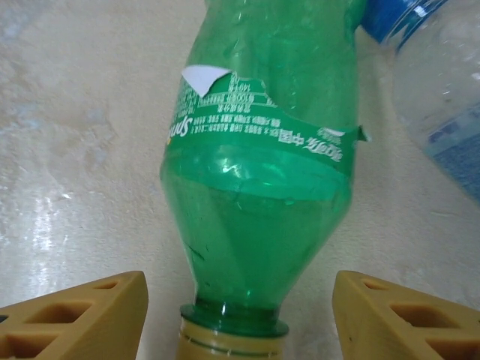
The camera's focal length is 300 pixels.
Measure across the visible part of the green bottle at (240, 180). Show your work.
True span: about 5.4 cm
Edge pixels: (161, 180), (352, 180)
Apparent span = 352 - 161 = 191 px
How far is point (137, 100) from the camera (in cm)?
13.7
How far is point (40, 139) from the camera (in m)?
0.131
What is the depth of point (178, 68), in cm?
14.2
